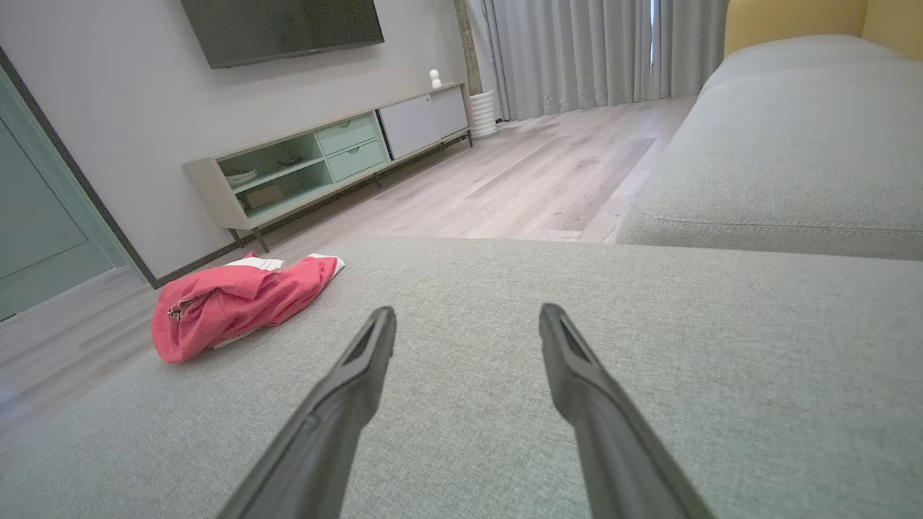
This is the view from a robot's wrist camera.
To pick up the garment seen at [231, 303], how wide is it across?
7.0 centimetres
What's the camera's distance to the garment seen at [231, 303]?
31.5 centimetres
